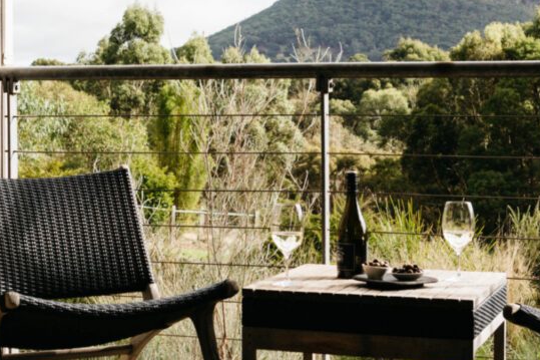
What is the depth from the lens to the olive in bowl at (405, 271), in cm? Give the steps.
Opposite edges: (391, 272), (423, 272)
Actual size parallel to the image plane ≈ 7.9 cm
Size in the image = 423 - 391 = 32 px
Focal length ≈ 1010 px
Distance = focal length * actual size / size in the image = 1010 * 7.9 / 32 = 249.3 cm
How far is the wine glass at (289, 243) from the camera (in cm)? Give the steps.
Opposite edges: (291, 200), (286, 277)
Actual size parallel to the image plane ≈ 20.0 cm
Size in the image = sqrt((291 - 286)^2 + (277 - 200)^2) = 77 px
Distance = focal length * actual size / size in the image = 1010 * 20.0 / 77 = 262.3 cm
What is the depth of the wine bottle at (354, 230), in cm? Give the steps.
Opposite edges: (354, 170), (351, 277)
Actual size parallel to the image plane ≈ 28.6 cm
Size in the image = sqrt((354 - 351)^2 + (277 - 170)^2) = 107 px
Distance = focal length * actual size / size in the image = 1010 * 28.6 / 107 = 270.0 cm
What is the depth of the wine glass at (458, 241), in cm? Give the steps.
Opposite edges: (458, 200), (458, 273)
Actual size parallel to the image plane ≈ 18.8 cm
Size in the image = 273 - 200 = 73 px
Distance = focal length * actual size / size in the image = 1010 * 18.8 / 73 = 260.1 cm
